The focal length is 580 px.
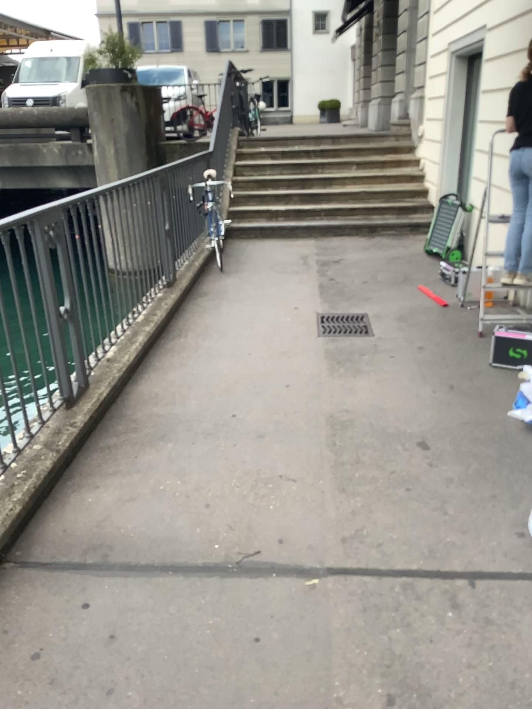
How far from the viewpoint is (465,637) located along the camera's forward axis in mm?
1800

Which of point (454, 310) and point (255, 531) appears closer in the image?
point (255, 531)

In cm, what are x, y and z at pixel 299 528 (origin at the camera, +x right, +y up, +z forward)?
(14, -72, 230)

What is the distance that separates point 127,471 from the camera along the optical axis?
2.72 metres

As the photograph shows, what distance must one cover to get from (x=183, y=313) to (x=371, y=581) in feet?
10.9

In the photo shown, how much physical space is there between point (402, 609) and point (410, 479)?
770mm

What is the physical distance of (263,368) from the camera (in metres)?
3.82

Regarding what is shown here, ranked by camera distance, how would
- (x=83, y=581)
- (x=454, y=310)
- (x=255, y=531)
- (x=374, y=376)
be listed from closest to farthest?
(x=83, y=581) → (x=255, y=531) → (x=374, y=376) → (x=454, y=310)

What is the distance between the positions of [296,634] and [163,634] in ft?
1.38

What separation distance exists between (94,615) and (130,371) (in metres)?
2.09

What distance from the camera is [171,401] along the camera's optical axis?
3.40m

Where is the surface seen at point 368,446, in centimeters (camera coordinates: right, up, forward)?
(51, -49, 288)

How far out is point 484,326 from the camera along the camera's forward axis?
4.26 m

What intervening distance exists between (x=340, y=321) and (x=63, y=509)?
2766mm

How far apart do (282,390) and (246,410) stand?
320 mm

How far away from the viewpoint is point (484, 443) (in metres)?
2.87

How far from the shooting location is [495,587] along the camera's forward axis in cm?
198

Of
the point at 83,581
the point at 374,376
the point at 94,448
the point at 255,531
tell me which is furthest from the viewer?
the point at 374,376

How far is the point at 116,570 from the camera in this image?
2.11 meters

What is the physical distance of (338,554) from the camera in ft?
7.09

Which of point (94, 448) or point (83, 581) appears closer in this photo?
point (83, 581)

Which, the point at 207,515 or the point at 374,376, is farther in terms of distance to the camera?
the point at 374,376

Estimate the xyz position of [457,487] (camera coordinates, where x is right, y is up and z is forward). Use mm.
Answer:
(837, -612, 2531)
